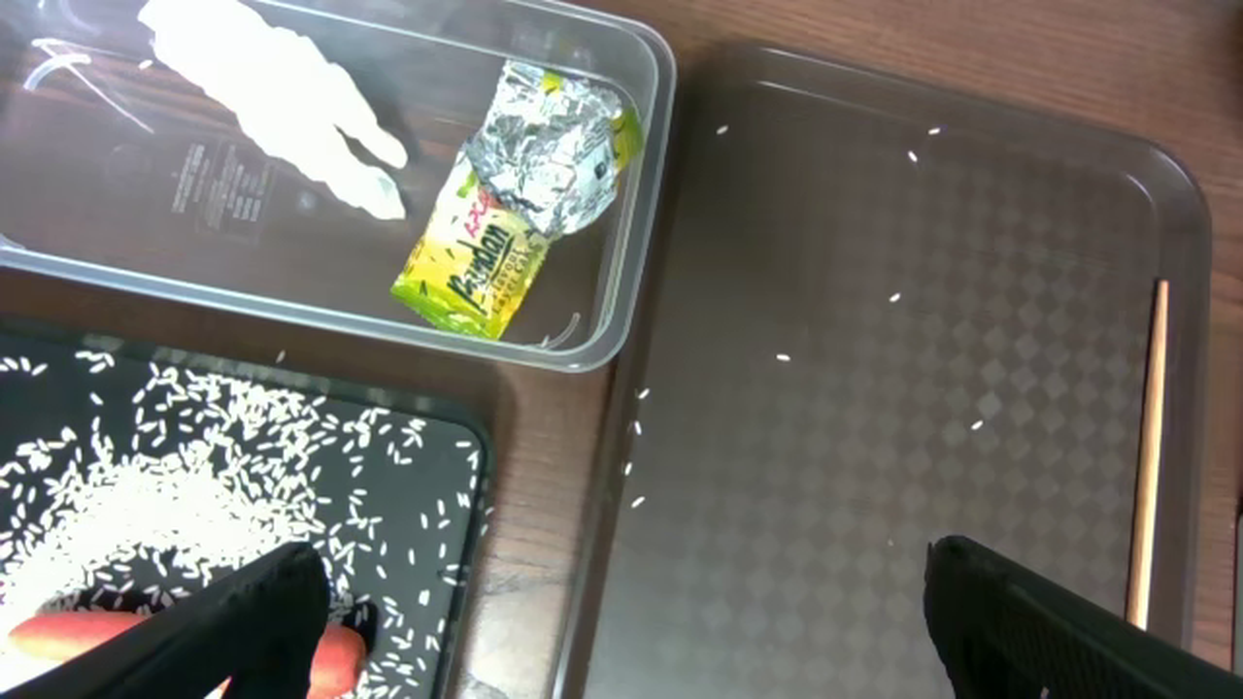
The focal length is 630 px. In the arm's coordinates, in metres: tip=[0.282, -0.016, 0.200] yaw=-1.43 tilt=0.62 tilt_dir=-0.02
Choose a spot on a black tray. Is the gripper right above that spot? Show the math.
Black tray: pixel (878, 399)
Spot straight below the gripper: (571, 489)
Error right in the picture ≈ 0.152 m
Error up in the picture ≈ 0.046 m
Picture right, in the arm's axes = (cos(yaw), sin(yaw)) = (cos(-1.43), sin(-1.43)) = (0.140, -0.990)
Picture up, in the arm's axes = (-sin(yaw), cos(yaw)) = (0.990, 0.140)
Move = error right · picture right + error up · picture up = 0.152 · (0.140, -0.990) + 0.046 · (0.990, 0.140) = (0.067, -0.144) m
New position = tip + move = (0.282, -0.016) + (0.067, -0.144) = (0.349, -0.160) m
Length of the move = √(0.067² + (-0.144)²) = 0.159 m
Lined up (within 0.02 m)? 0.159 ≥ 0.02, so no
